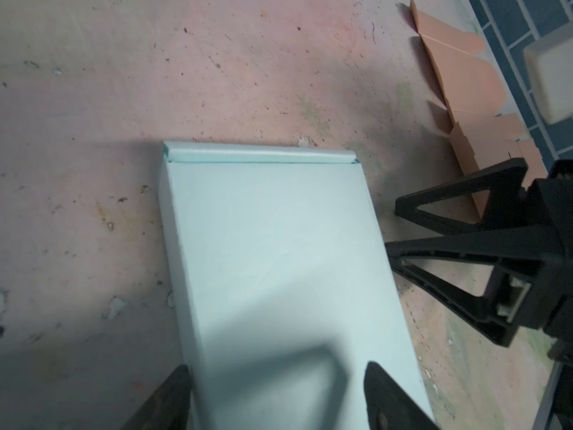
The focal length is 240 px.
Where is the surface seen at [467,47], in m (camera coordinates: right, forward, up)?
(0.285, 0.418, 0.245)

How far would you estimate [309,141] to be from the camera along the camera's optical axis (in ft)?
0.619

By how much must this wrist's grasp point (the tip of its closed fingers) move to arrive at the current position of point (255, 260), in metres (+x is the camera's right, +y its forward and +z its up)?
(-0.008, 0.005, 0.041)

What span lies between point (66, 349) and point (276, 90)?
185mm

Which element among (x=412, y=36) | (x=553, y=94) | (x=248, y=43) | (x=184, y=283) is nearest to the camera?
(x=184, y=283)

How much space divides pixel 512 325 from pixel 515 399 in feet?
0.607

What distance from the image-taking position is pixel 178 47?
0.511 ft

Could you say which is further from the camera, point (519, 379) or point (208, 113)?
point (519, 379)

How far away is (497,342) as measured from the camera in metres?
0.138

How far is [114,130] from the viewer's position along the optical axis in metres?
0.122

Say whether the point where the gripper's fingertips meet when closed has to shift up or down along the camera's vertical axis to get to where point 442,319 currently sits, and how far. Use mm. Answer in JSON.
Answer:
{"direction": "down", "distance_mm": 27}

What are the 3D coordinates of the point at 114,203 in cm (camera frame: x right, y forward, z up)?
(-8.2, 11.2, 0.5)

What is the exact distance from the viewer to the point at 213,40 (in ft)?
0.559

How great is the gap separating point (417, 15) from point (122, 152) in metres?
0.392

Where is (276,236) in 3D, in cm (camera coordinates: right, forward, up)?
(-0.5, 10.3, -0.9)

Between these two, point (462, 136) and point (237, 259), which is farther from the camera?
point (462, 136)

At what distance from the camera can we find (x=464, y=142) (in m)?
0.254

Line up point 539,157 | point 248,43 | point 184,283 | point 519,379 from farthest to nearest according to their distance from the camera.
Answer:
1. point 539,157
2. point 519,379
3. point 248,43
4. point 184,283

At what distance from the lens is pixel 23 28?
0.116 meters

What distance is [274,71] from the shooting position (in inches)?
7.54

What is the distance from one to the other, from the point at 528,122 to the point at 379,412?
70.1 cm

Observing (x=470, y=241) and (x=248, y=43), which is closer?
(x=470, y=241)

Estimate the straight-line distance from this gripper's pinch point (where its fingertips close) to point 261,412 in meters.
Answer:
0.014

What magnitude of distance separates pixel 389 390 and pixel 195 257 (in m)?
0.075

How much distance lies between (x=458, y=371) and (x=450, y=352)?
1.6 cm

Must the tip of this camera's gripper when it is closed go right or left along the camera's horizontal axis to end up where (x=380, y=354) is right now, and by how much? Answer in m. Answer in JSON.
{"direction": "right", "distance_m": 0.049}

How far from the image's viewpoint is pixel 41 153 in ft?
0.343
